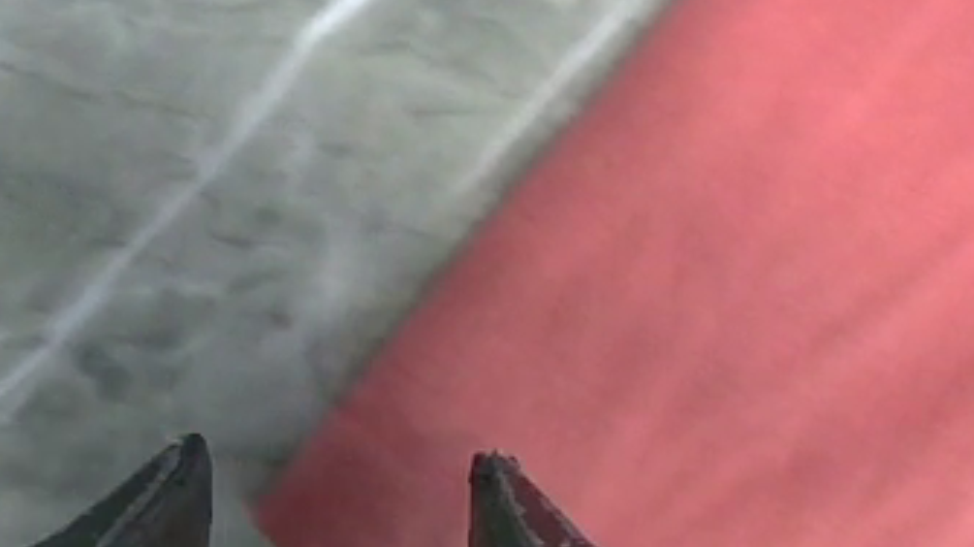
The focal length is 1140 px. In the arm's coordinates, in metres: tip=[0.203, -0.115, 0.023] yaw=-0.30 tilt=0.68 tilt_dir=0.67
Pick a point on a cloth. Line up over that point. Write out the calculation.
Cloth: at (894, 318)
Where the gripper would land: (295, 429)
Error right in the image ≈ 0.103 m
Error up in the image ≈ 0.007 m
Image right, in the arm's axes = (cos(yaw), sin(yaw)) = (cos(-0.30), sin(-0.30)) = (0.955, -0.296)
Image up, in the arm's axes = (-sin(yaw), cos(yaw)) = (0.296, 0.955)
Move = error right × image right + error up × image up = 0.103 × (0.955, -0.296) + 0.007 × (0.296, 0.955) = (0.100, -0.024) m
Goal = tip + move = (0.203, -0.115) + (0.100, -0.024) = (0.303, -0.139) m
Length of the move = √(0.100² + (-0.024)²) = 0.103 m
Lined up before the move (within 0.02 m)? 0.103 ≥ 0.02, so no
